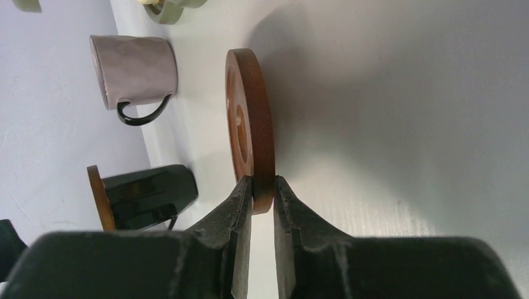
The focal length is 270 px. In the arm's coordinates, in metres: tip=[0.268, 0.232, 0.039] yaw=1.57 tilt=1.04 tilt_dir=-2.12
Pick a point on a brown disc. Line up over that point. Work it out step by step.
Brown disc: at (247, 96)
Going straight down, the gripper lands at: (312, 162)
Gap right in the picture ≈ -0.006 m
Gap up in the picture ≈ 0.046 m
Picture right, in the arm's axes = (cos(yaw), sin(yaw)) = (cos(1.57), sin(1.57)) = (0.001, 1.000)
Picture up, in the arm's axes = (-sin(yaw), cos(yaw)) = (-1.000, 0.001)
Move = gap right * picture right + gap up * picture up = -0.006 * (0.001, 1.000) + 0.046 * (-1.000, 0.001) = (-0.046, -0.006) m
Target = tip + move = (0.268, 0.232) + (-0.046, -0.006) = (0.222, 0.226) m
Length of the move = sqrt((-0.046)^2 + (-0.006)^2) = 0.046 m
Lined up to begin with (within 0.02 m)? 0.046 >= 0.02, so no
